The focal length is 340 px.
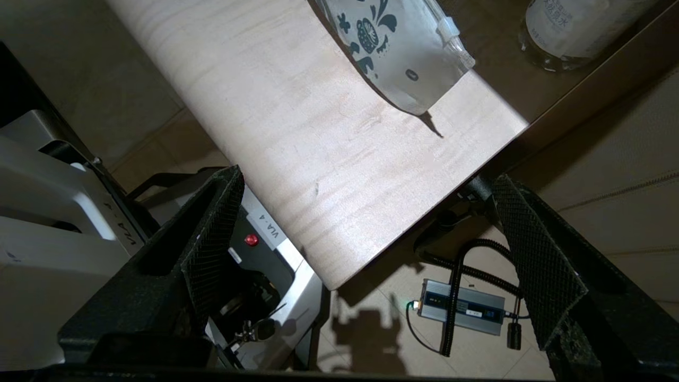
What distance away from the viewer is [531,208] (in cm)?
9.4

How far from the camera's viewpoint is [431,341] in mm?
954

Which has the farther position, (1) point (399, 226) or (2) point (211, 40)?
(2) point (211, 40)

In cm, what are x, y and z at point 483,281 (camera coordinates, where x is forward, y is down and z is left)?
(98.2, 26.6, -41.1)

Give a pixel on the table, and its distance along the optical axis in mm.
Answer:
(297, 132), 283 mm

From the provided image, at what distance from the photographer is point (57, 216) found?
336mm

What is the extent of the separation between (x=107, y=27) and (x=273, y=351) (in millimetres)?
1383

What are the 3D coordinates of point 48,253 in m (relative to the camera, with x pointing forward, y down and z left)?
(0.227, 0.043, 0.195)

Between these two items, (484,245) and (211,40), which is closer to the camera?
(211,40)

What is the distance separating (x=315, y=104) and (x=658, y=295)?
0.773 m

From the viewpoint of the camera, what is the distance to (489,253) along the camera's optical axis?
1.005m

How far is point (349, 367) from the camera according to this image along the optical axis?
953mm

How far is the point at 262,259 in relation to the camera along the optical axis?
0.789 m

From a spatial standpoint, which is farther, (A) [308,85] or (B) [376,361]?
(B) [376,361]

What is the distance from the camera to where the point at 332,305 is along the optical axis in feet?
3.291

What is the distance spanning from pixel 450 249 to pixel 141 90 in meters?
1.196

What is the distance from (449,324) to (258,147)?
83.1cm

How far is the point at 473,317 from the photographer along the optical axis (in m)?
0.921
